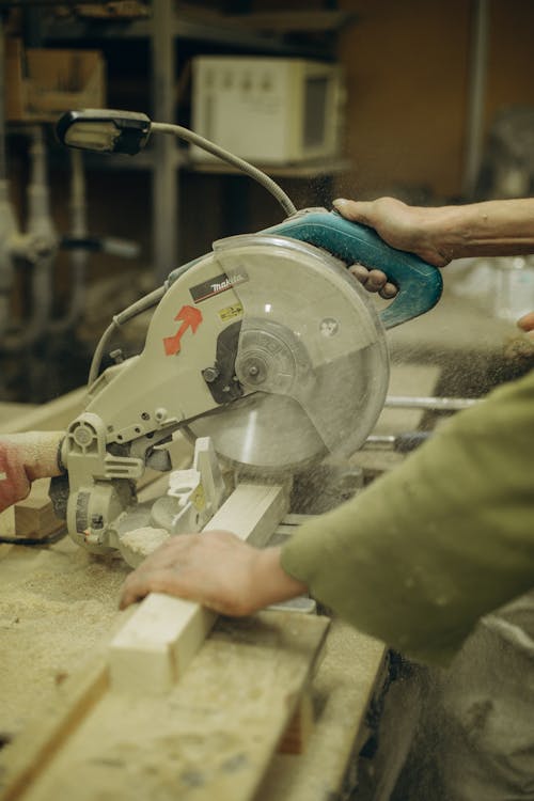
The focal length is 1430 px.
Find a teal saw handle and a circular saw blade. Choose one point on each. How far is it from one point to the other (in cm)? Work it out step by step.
Teal saw handle: pixel (371, 256), depth ≈ 166.5 cm
Circular saw blade: pixel (298, 357), depth ≈ 161.7 cm
Offset across the image ≈ 14.6 cm
Depth offset = 166.5 - 161.7 = 4.8 cm
Straight-line distance = √(offset across the image² + depth offset²) = √(14.6² + 4.8²) = 15.4 cm
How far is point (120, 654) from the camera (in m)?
1.32
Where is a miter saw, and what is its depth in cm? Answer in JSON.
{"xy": [240, 372], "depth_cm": 162.3}
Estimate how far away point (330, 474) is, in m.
1.85
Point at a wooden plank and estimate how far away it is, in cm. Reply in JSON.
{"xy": [182, 618], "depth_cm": 136.4}
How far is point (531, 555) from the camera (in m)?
1.27
